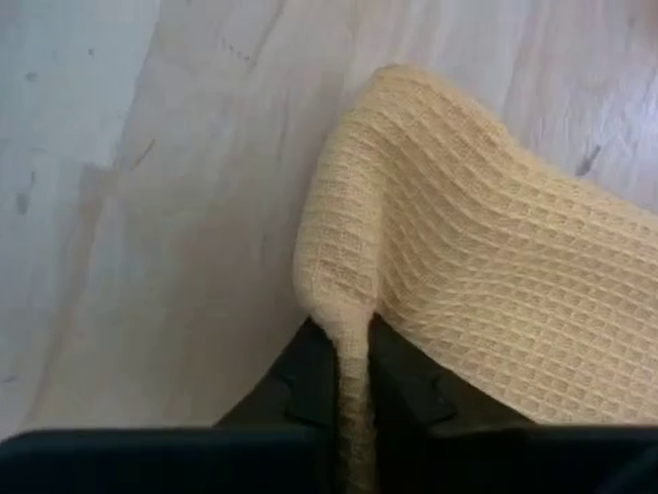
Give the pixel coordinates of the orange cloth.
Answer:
[351,309]

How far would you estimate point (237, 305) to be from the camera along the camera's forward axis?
102 mm

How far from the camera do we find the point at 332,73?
0.351 feet

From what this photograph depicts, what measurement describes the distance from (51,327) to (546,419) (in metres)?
0.123

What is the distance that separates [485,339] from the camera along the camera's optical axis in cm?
11.5

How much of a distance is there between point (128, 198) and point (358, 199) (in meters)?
0.051

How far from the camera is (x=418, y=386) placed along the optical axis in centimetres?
6.9

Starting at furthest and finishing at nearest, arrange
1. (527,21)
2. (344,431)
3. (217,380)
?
(527,21) → (217,380) → (344,431)

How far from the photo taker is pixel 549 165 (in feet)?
0.378

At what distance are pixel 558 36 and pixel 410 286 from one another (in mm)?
80

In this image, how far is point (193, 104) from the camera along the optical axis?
0.322ft

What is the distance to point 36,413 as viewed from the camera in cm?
9.0

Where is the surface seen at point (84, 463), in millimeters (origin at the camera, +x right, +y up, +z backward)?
(-19, -17, -33)

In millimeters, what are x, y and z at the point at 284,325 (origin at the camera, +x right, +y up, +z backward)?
(-11, -19, -105)

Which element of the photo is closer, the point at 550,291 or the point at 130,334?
the point at 130,334

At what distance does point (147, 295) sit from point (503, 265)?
8.7 cm

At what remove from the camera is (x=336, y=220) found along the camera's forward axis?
0.098 metres

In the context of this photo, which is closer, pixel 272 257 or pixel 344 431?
pixel 344 431
